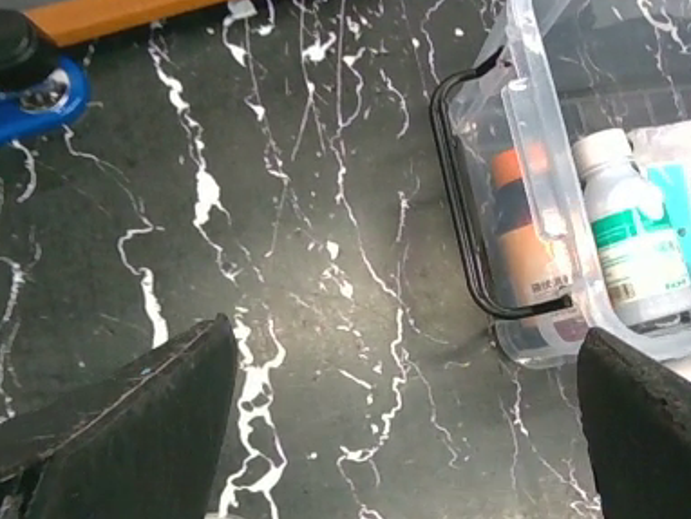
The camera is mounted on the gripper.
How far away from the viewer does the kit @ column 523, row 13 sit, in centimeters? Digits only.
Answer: 26.6
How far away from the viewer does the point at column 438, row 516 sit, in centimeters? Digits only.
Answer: 34.1
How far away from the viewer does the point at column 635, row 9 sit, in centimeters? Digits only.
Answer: 32.4
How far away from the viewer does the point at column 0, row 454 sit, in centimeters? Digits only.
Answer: 8.4
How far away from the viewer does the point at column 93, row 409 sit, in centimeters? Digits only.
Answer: 10.0
